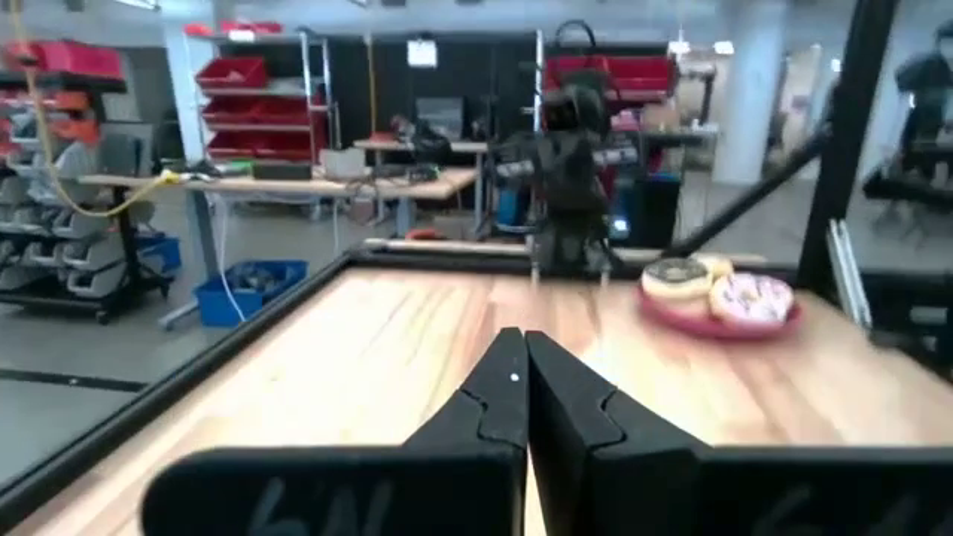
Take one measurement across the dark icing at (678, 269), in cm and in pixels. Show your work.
Real size ≈ 6.8 cm
Edge pixels: (650, 274), (704, 266)
Apparent size = √((704 - 650)² + (274 - 266)²) = 55 px
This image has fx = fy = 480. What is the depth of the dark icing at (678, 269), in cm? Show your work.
Distance from the camera = focal length · real size / apparent size = 480 · 6.8 / 55 = 59.3 cm
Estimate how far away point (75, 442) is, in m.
0.352
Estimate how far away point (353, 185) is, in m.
2.036
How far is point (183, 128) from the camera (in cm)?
434.9
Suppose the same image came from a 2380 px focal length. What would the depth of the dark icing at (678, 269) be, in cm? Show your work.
Distance from the camera = focal length · real size / apparent size = 2380 · 6.8 / 55 = 294.3 cm
